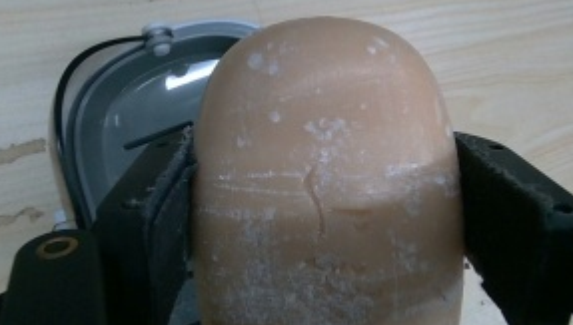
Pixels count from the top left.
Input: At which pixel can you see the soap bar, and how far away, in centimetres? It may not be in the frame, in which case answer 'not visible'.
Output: (322, 196), 7.9 cm
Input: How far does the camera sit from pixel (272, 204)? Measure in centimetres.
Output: 8.0 cm
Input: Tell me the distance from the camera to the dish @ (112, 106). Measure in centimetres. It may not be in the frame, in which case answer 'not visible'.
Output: 15.1 cm
